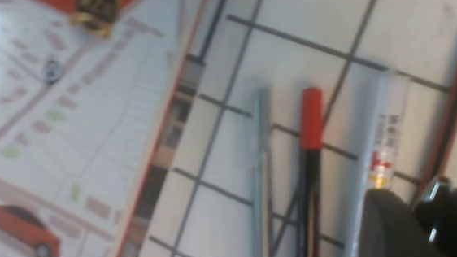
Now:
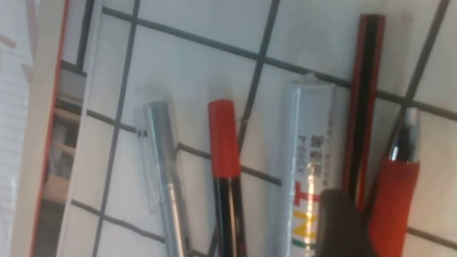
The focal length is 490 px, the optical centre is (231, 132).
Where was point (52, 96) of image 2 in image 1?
[175, 81]
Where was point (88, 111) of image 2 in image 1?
[201, 94]
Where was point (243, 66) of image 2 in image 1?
[334, 63]
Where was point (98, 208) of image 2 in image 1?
[196, 174]
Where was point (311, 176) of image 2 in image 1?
[386, 147]
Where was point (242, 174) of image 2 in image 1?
[323, 149]
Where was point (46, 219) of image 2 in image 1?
[151, 182]
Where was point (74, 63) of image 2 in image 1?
[197, 55]
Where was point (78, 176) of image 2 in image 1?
[184, 146]
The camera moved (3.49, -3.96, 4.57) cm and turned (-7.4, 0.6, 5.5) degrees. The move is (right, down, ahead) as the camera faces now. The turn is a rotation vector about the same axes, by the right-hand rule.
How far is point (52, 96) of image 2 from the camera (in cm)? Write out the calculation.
Match in image 1: (175, 81)
Lens distortion: small
With the camera's turn undone = (175, 81) rotated by (7.4, -0.6, -5.5) degrees = (161, 22)
Disparity in x = 161 - 52 = 109 px
Pixels from centre = 161 - 231 = -70 px
Depth = (focal length × move right - pixels from centre × move ahead) / disparity = (490 × 3.49 - (-70) × 4.57) / 109 = (1710.1 - (-319.9)) / 109 = 2030 / 109 = 18.6 cm
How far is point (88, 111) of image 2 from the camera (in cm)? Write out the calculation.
Match in image 1: (201, 94)
Lens distortion: small
With the camera's turn undone = (201, 94) rotated by (7.4, -0.6, -5.5) degrees = (189, 33)
Disparity in x = 189 - 88 = 101 px
Pixels from centre = 189 - 231 = -42 px
Depth = (focal length × move right - pixels from centre × move ahead) / disparity = (490 × 3.49 - (-42) × 4.57) / 101 = (1710.1 - (-191.94)) / 101 = 1902.04 / 101 = 18.8 cm
